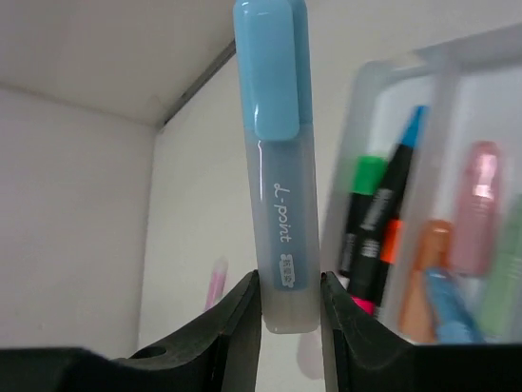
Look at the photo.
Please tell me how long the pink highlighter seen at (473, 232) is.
8.7 cm
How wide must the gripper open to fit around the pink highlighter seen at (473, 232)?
2.4 cm
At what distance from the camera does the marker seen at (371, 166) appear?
30.7 cm
